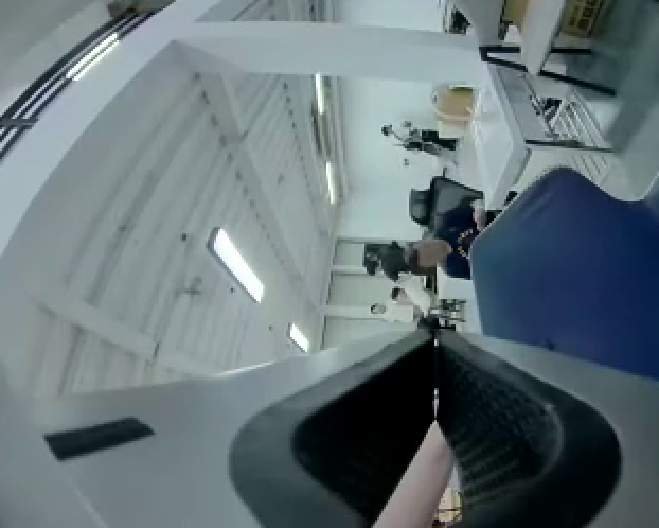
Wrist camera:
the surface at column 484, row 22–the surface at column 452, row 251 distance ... 4.6 ft
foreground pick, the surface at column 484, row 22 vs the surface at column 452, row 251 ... the surface at column 484, row 22
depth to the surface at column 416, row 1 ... 10.0 ft
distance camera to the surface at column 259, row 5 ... 8.2 ft
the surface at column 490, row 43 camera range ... 3.5 ft
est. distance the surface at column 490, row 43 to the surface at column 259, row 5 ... 8.2 ft
